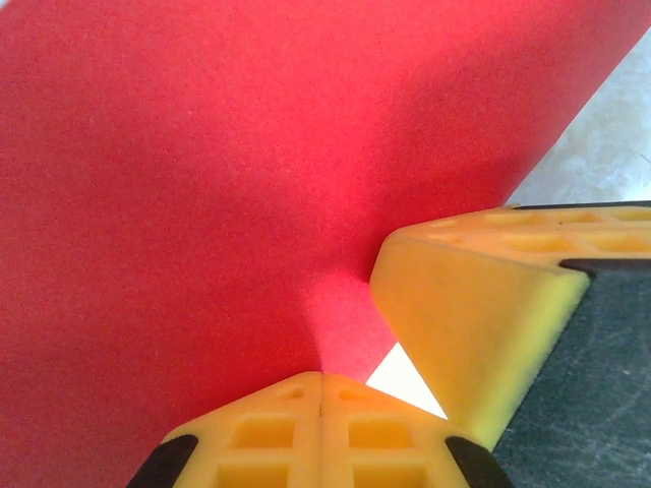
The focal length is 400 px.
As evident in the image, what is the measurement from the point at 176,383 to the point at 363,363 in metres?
0.047

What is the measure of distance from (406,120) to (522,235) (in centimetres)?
3.2

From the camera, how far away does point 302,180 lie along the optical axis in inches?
2.86

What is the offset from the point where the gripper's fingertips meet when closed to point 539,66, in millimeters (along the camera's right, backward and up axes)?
(53, -3, 79)

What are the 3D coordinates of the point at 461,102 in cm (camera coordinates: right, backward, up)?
(3.1, -8.7, 3.2)

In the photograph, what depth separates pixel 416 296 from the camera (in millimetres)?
78

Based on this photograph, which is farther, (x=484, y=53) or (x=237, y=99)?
(x=484, y=53)

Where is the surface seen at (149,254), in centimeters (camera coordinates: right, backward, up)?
(-2.7, -6.3, -0.1)

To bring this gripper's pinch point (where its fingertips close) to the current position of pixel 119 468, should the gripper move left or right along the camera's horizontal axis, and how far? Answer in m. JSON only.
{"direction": "left", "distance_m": 0.038}

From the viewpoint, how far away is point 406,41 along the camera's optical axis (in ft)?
0.244

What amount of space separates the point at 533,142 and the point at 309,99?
0.071 m

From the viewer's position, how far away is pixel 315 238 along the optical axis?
7.9cm

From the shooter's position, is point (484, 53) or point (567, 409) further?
point (484, 53)

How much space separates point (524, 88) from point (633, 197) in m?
0.093

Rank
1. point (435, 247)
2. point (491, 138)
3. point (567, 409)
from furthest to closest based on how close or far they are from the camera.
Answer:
point (491, 138), point (435, 247), point (567, 409)

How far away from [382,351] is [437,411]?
0.121 feet

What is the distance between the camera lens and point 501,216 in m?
0.088

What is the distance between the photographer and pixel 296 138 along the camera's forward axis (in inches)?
2.73

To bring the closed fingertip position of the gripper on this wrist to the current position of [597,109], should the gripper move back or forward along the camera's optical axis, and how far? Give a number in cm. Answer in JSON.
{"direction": "forward", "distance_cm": 2.4}

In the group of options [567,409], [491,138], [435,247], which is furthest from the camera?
[491,138]

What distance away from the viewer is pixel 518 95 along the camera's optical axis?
0.097m

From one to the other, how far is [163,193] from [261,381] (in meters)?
0.045

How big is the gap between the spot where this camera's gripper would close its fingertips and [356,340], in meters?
0.015

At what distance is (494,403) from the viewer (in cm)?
5.9

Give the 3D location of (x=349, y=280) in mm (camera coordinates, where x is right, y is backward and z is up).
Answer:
(7, -89, -7)

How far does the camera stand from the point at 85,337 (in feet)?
0.204
